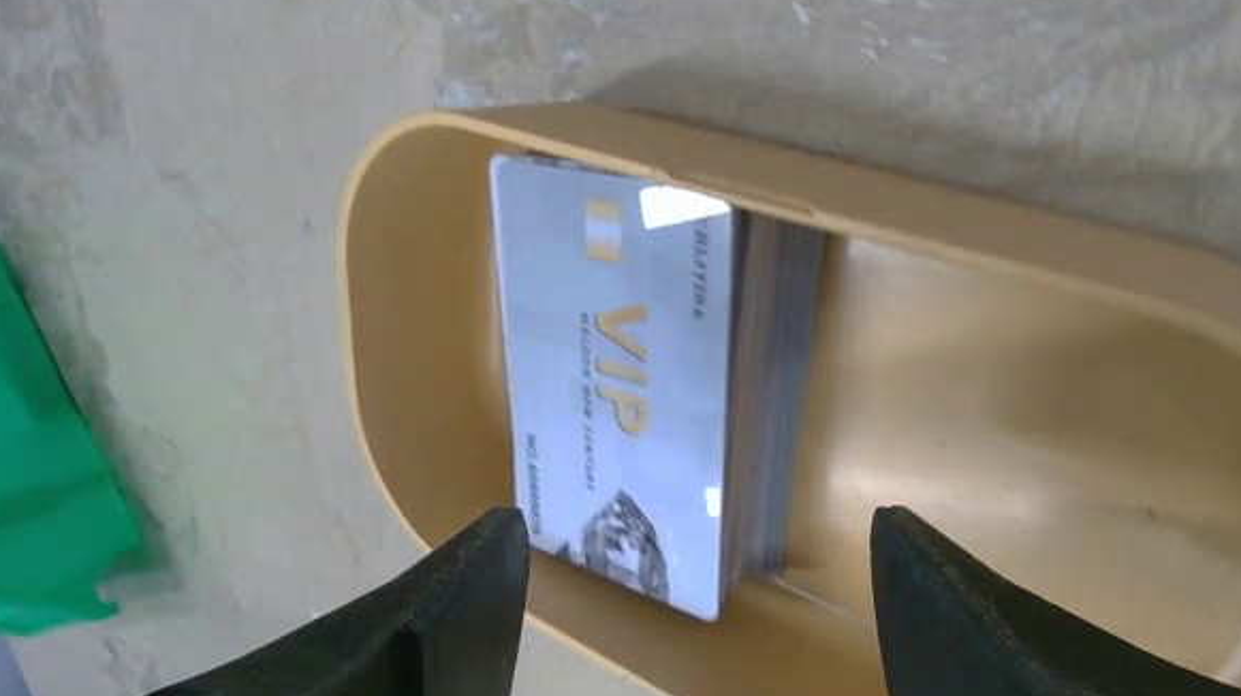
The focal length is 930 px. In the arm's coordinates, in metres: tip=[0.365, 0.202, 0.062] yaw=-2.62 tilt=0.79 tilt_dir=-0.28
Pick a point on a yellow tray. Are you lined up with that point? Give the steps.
Yellow tray: pixel (1084, 393)
Going straight down, the gripper lands at: (833, 438)
Gap right in the picture ≈ 0.046 m
Gap up in the picture ≈ 0.018 m
Picture right, in the arm's axes = (cos(yaw), sin(yaw)) = (cos(-2.62), sin(-2.62)) = (-0.867, -0.498)
Picture up, in the arm's axes = (-sin(yaw), cos(yaw)) = (0.498, -0.867)
Move = gap right × picture right + gap up × picture up = 0.046 × (-0.867, -0.498) + 0.018 × (0.498, -0.867) = (-0.031, -0.039) m
Goal = tip + move = (0.365, 0.202) + (-0.031, -0.039) = (0.334, 0.163) m
Length of the move = √((-0.031)² + (-0.039)²) = 0.050 m
Lined up (within 0.02 m)? 0.050 ≥ 0.02, so no
